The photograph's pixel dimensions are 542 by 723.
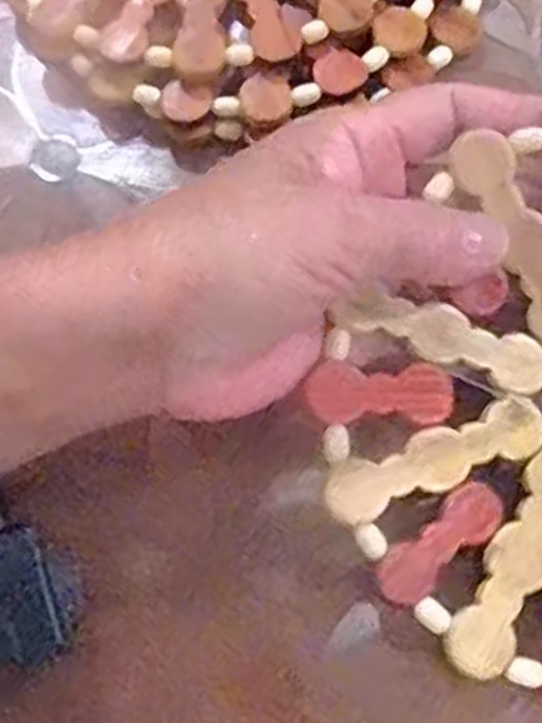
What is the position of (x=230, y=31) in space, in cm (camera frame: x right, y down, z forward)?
(-1.4, -11.1, 31.5)

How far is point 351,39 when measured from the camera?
12.55 inches

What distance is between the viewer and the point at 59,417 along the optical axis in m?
0.250

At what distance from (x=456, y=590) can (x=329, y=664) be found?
40mm

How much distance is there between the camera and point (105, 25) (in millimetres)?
317

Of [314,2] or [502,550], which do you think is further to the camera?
[314,2]

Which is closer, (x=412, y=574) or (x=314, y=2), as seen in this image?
(x=412, y=574)

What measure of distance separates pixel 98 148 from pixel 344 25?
0.307 ft

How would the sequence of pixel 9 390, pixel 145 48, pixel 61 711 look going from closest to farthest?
pixel 9 390, pixel 61 711, pixel 145 48

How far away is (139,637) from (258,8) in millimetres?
203

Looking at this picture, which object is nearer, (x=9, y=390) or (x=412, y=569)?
(x=9, y=390)

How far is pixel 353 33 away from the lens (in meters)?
0.319

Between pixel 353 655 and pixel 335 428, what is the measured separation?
0.062 metres

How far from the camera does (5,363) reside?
23.8cm

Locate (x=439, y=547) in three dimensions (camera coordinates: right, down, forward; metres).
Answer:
(0.045, 0.050, 0.269)

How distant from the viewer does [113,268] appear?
0.232 metres

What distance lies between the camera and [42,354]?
23.8cm

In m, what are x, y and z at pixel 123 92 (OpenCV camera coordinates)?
(-0.050, -0.092, 0.319)

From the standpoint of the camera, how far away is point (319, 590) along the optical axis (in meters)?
0.280

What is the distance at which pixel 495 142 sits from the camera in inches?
10.40

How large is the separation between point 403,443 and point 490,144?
0.085m

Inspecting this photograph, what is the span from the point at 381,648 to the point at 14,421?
0.387ft

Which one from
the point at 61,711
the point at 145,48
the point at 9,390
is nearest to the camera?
the point at 9,390
